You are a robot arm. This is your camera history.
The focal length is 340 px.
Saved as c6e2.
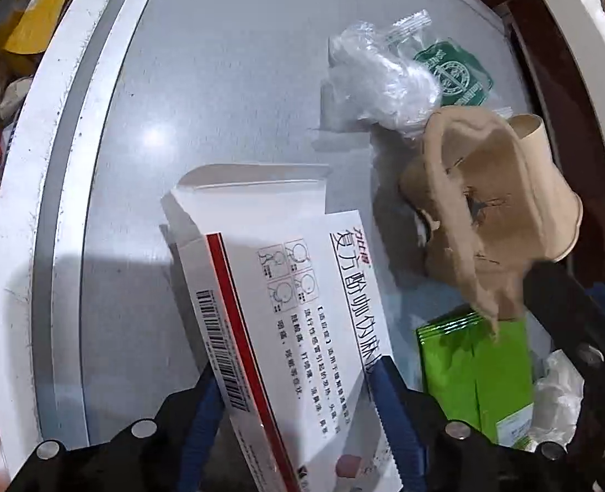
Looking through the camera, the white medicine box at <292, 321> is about 10.3 centimetres away.
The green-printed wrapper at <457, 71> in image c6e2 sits 15.9 centimetres from the camera.
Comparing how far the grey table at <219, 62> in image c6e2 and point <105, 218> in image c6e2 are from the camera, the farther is the grey table at <219, 62> in image c6e2.
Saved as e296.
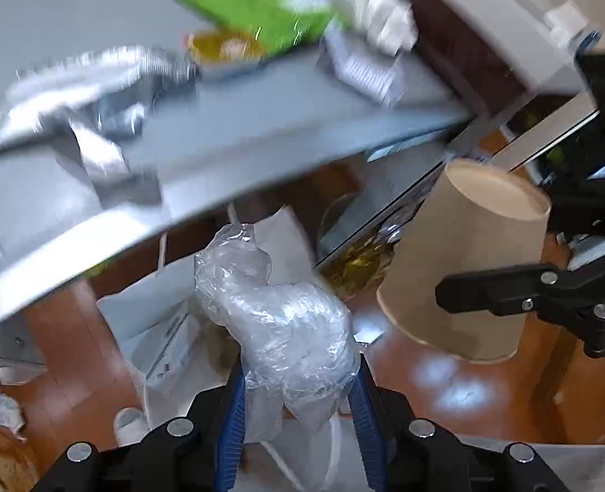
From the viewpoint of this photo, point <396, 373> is 94.9 centimetres away.
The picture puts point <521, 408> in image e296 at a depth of 108.2 centimetres.
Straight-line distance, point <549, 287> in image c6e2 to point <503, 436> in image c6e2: 13.3 centimetres.
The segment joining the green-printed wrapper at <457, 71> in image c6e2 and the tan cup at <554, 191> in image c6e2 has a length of 10.2 centimetres.
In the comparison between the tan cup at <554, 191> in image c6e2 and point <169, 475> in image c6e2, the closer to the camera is point <169, 475> in image c6e2.
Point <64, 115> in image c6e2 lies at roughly 8.9 centimetres from the camera.
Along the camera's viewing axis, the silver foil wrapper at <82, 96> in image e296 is 12.9 centimetres out.
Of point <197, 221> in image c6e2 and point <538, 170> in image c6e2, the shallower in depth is point <197, 221> in image c6e2.
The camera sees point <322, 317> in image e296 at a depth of 10.1 centimetres.
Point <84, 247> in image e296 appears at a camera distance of 10.3 centimetres.
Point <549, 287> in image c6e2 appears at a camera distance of 8.4 centimetres.
